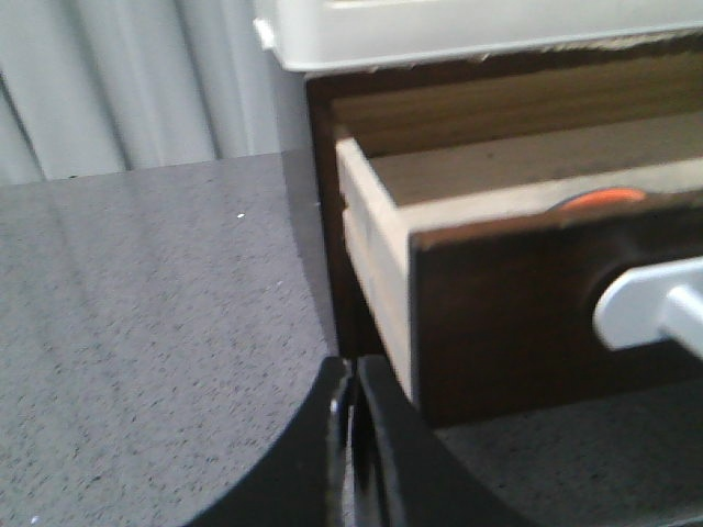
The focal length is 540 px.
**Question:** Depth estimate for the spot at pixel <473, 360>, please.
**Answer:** The z-distance from the camera to the spot at pixel <473, 360> is 6.7in.

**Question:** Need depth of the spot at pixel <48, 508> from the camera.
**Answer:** In camera coordinates, the spot at pixel <48, 508> has a depth of 11.7in.

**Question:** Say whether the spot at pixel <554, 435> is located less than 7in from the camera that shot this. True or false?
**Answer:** False.

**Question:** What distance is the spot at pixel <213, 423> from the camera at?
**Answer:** The spot at pixel <213, 423> sits 13.4in from the camera.

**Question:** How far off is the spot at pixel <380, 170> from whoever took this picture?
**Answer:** The scene depth at the spot at pixel <380, 170> is 13.9in.

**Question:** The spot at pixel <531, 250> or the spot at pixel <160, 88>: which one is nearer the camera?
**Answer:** Checking the spot at pixel <531, 250> against the spot at pixel <160, 88>, the one with less depth is the spot at pixel <531, 250>.

